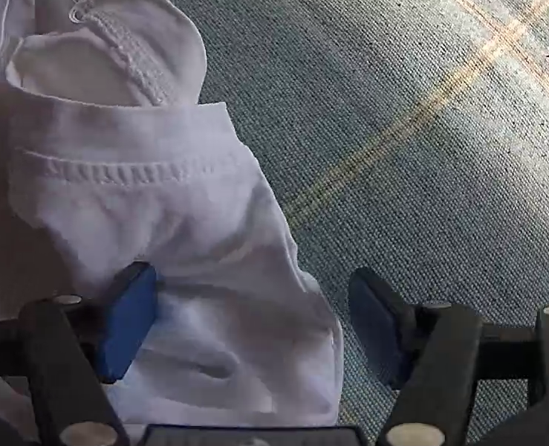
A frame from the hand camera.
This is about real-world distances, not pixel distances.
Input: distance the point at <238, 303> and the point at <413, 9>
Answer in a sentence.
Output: The straight-line distance between the point at <238, 303> and the point at <413, 9> is 15.3 cm.
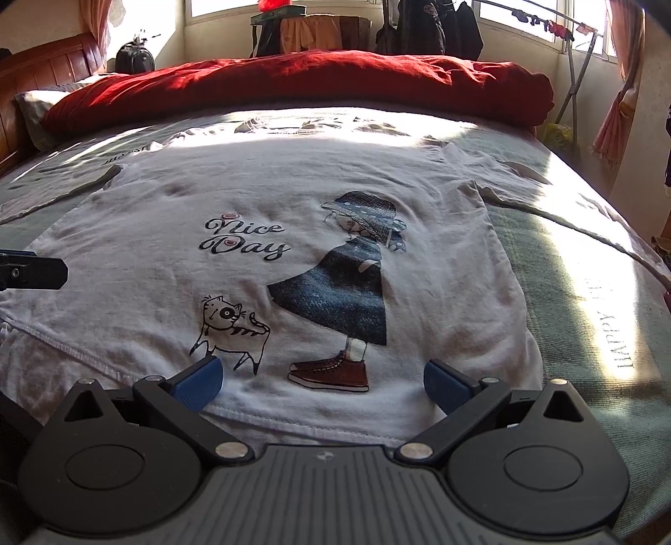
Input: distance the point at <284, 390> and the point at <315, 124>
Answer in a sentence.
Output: The straight-line distance between the point at <284, 390> and the point at <315, 124> is 41.8 cm.
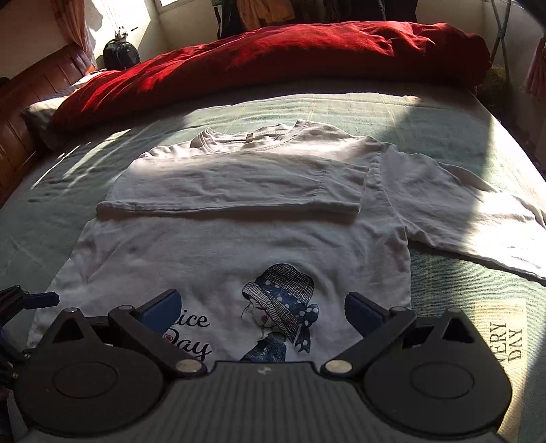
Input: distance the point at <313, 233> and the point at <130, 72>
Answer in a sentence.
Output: The straight-line distance between the point at <313, 233> and the point at <130, 72> is 114.6 cm.
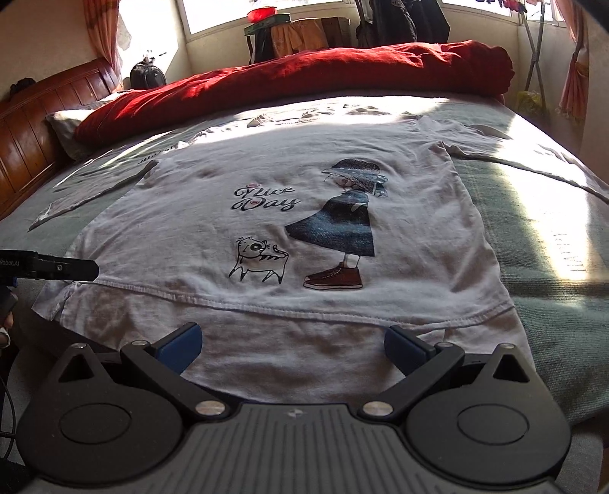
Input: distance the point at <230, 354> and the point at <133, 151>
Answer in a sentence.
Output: The straight-line distance between the point at <230, 354> and the point at <133, 151> is 77.2 cm.
